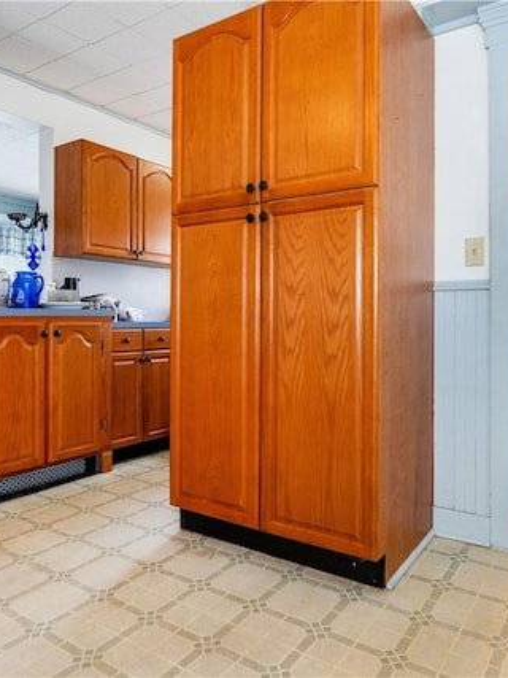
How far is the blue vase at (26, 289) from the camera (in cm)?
284.8
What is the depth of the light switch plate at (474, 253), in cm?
205.7
